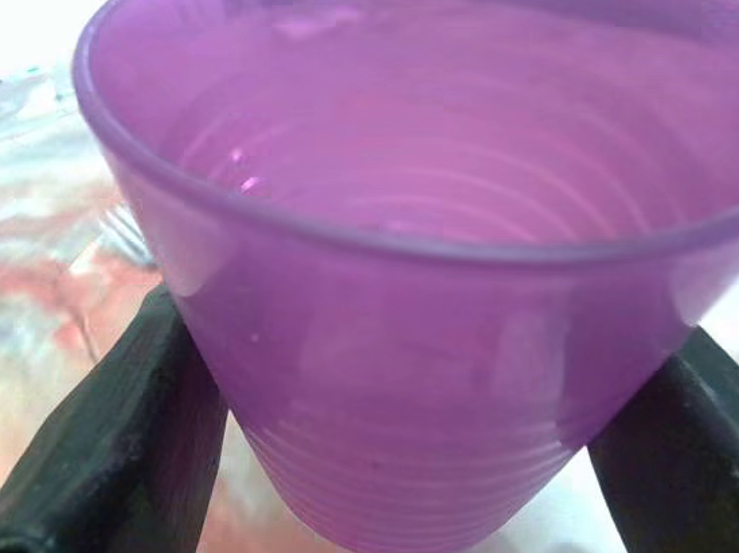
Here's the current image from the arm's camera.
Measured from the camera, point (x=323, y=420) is 5.9 centimetres away.
